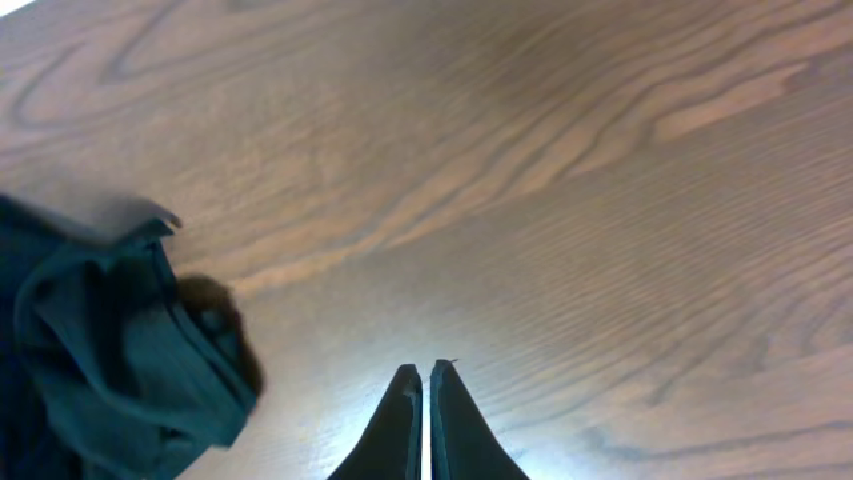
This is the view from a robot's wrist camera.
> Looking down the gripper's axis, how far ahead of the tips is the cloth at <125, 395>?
7.3 in
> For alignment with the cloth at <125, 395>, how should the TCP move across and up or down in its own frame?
9.4 in to the left, 7.3 in down
